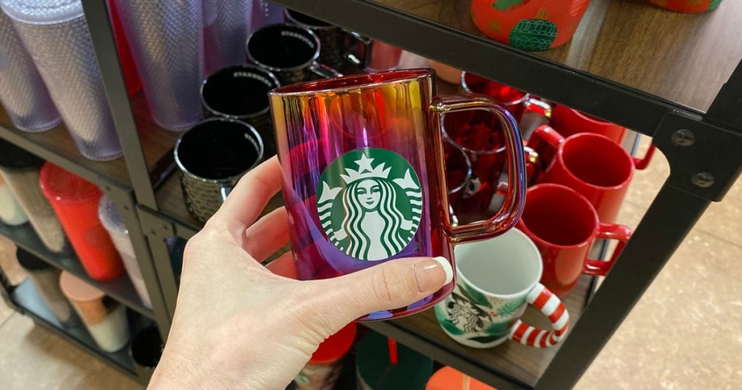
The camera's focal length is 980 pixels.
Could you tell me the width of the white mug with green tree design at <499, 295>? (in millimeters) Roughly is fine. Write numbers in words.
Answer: one hundred four millimetres
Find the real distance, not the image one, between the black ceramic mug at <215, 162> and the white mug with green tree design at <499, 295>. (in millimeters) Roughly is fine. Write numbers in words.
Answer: three hundred one millimetres
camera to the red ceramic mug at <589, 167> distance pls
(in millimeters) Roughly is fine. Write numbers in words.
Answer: eight hundred ninety-nine millimetres
